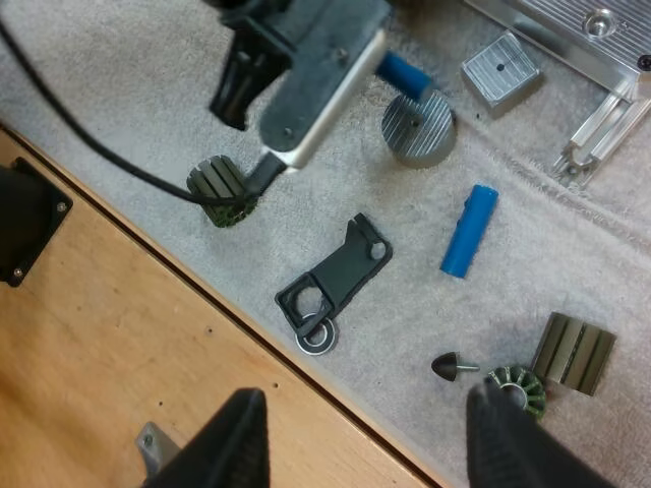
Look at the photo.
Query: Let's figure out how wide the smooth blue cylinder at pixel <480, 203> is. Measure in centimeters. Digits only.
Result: 1.9
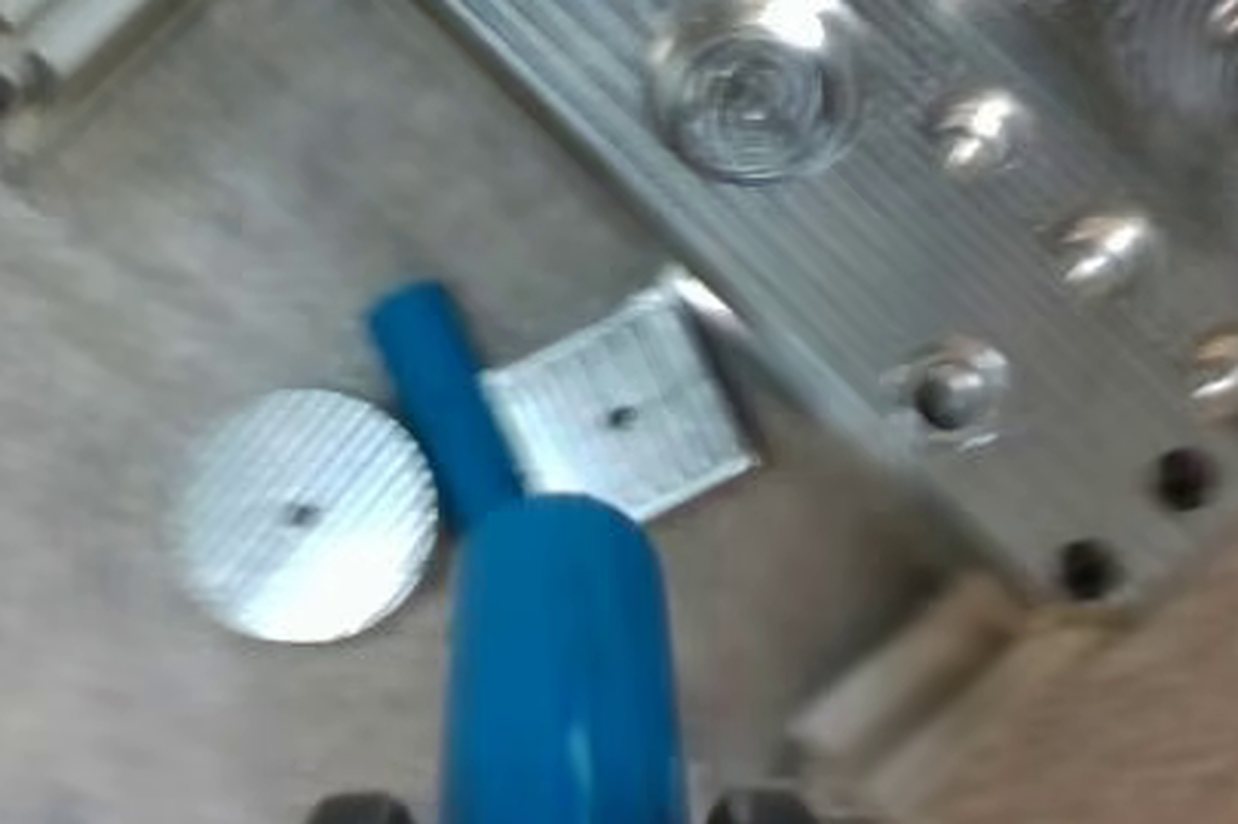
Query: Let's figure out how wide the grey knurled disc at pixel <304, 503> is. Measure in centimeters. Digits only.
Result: 5.0
